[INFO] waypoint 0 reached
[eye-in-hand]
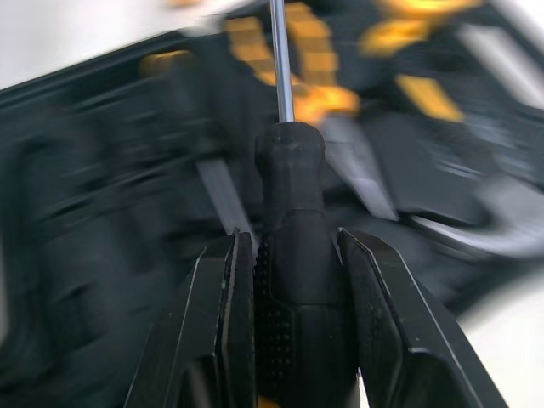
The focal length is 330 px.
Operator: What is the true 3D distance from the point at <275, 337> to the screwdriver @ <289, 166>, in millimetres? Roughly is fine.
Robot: 47
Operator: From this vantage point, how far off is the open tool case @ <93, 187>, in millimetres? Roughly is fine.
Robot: 178
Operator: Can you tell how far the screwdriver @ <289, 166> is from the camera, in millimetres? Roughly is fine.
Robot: 97
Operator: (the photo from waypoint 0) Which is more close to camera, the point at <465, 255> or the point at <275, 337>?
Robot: point at <275, 337>
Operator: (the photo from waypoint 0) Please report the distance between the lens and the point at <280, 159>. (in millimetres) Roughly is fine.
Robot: 98
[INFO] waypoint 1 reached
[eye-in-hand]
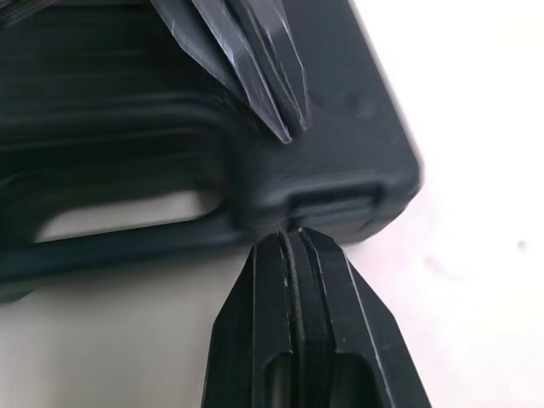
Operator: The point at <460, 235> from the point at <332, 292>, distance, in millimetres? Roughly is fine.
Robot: 101
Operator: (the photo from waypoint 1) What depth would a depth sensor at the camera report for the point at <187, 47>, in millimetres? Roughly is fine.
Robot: 91
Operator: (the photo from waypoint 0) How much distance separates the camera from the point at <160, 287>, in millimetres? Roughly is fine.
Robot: 155
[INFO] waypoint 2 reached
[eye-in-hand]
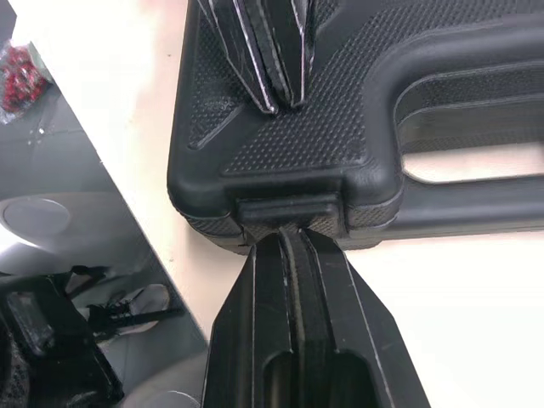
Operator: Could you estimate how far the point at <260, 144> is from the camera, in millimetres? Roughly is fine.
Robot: 91
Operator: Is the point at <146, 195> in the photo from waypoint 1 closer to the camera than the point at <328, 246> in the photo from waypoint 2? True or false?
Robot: False.
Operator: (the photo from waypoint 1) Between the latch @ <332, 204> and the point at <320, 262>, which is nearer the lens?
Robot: point at <320, 262>
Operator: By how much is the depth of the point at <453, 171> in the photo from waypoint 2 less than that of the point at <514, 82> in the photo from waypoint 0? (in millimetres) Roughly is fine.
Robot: 57
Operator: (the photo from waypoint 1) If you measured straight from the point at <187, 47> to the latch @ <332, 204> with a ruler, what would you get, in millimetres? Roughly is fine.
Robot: 62
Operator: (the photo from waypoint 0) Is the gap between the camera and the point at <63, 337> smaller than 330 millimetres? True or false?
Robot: True.
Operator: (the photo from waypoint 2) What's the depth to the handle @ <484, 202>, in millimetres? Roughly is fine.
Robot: 97
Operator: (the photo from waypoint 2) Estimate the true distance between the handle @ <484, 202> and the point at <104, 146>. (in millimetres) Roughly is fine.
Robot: 165
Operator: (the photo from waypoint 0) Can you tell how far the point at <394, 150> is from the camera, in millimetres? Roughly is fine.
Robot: 168
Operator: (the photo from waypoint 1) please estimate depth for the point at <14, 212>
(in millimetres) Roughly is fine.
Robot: 103
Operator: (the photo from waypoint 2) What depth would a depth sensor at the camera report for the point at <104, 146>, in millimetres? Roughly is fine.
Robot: 167
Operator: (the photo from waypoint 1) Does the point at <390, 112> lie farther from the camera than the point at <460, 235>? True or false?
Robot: False.
